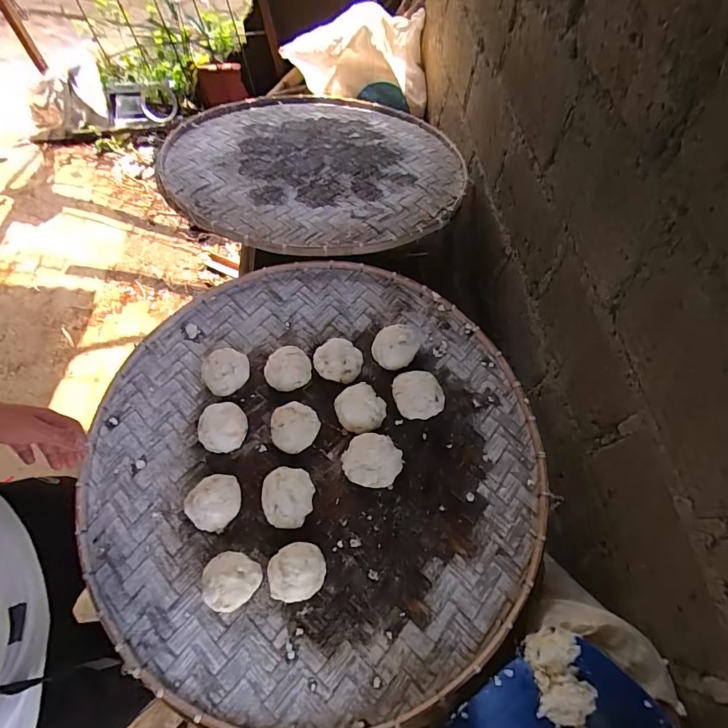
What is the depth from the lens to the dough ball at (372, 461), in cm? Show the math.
Opposite edges: (341, 460), (403, 460)
Real size across the view ≈ 9.8 cm
Apparent size = 403 - 341 = 62 px
Focal length ≈ 420 px
Depth = focal length · real size / apparent size = 420 · 9.8 / 62 = 66.4 cm
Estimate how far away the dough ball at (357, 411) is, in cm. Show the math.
Opposite edges: (343, 390), (377, 428)
Real size across the view ≈ 8.5 cm
Apparent size = √((377 - 343)² + (428 - 390)²) = 51 px
Depth = focal length · real size / apparent size = 420 · 8.5 / 51 = 70.0 cm
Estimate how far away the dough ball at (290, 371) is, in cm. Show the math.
Opposite edges: (263, 369), (312, 369)
Real size across the view ≈ 8.4 cm
Apparent size = 312 - 263 = 49 px
Depth = focal length · real size / apparent size = 420 · 8.4 / 49 = 72.0 cm
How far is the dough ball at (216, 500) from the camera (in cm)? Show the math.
Opposite edges: (214, 474), (214, 533)
Real size across the view ≈ 8.7 cm
Apparent size = 533 - 474 = 59 px
Depth = focal length · real size / apparent size = 420 · 8.7 / 59 = 61.9 cm
